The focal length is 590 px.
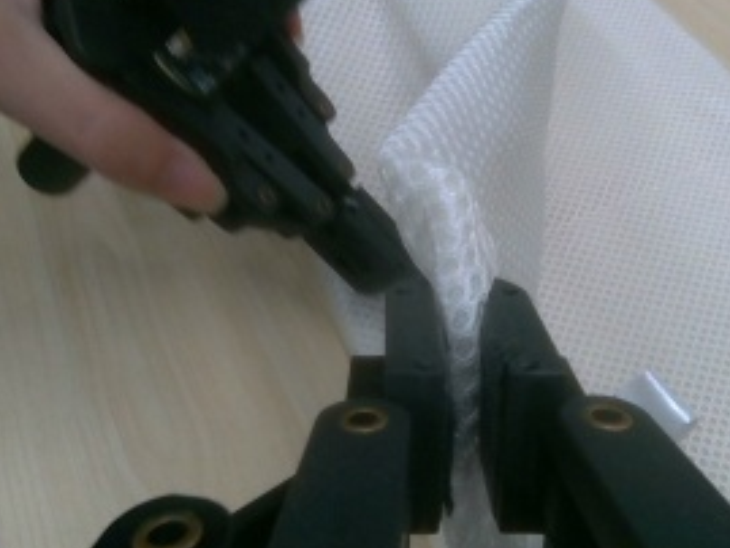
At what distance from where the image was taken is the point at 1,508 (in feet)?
0.704

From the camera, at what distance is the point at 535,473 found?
0.075 metres

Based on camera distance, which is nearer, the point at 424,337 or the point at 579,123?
the point at 424,337

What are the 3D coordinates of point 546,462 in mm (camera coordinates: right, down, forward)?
(23, 24, 73)

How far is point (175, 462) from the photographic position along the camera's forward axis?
217mm

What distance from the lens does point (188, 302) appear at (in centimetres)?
24.8

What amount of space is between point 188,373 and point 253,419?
0.033 metres

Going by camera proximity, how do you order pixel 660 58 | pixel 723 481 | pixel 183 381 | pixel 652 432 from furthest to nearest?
pixel 660 58 → pixel 183 381 → pixel 723 481 → pixel 652 432

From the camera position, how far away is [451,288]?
0.315 feet

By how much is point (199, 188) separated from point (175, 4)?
0.044m

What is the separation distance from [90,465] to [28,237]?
111 mm

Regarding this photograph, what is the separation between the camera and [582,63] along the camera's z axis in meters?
0.289

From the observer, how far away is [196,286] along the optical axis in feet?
0.823

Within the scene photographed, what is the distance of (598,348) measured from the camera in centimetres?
22.1

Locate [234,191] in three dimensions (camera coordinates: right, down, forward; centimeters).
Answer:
(-3.5, -2.3, 16.5)

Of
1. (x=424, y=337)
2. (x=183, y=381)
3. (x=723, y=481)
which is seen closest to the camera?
(x=424, y=337)

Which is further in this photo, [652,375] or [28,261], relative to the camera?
[28,261]

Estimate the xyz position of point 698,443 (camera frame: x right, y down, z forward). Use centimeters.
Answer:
(11.9, 6.0, 20.1)

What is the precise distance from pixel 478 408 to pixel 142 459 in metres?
0.169

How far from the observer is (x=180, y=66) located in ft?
0.495

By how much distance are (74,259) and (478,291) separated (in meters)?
0.220

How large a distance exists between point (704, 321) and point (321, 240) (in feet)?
0.500

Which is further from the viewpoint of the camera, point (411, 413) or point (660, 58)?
point (660, 58)
